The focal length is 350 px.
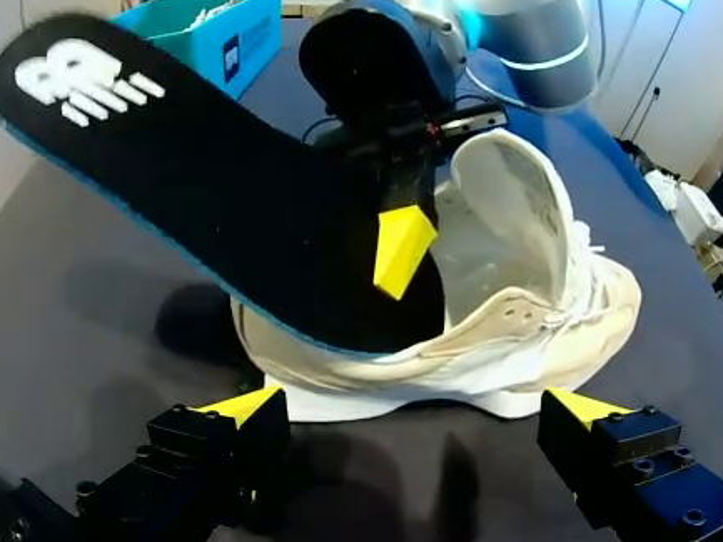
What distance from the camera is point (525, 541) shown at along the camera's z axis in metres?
0.15

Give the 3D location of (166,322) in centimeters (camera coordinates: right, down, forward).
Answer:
(-14.7, 3.9, 23.3)

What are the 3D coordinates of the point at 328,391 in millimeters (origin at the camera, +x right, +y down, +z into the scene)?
(-21, 69, 195)

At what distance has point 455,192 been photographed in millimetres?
168

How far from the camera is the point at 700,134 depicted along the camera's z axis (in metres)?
1.56

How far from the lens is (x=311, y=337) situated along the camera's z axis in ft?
0.39

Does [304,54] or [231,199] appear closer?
[231,199]

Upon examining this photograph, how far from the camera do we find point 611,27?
4.348ft

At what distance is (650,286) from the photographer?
285 mm

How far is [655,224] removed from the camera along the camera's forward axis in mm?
353

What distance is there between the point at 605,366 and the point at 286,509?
0.841 feet

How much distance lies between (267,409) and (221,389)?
0.13 metres

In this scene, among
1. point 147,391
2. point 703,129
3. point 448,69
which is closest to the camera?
point 147,391

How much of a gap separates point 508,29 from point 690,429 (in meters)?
0.40

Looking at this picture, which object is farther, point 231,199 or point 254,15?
point 254,15

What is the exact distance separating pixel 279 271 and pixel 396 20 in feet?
0.45

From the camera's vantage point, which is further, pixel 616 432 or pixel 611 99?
pixel 611 99

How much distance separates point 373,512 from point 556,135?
1.790 feet

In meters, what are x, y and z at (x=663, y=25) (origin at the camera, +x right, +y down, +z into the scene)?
(1.790, -1.543, 1.152)

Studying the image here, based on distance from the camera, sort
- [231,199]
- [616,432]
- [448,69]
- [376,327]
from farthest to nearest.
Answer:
1. [448,69]
2. [376,327]
3. [231,199]
4. [616,432]

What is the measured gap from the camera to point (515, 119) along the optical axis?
475 millimetres

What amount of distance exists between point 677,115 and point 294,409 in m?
2.87

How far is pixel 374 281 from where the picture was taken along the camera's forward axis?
151 mm
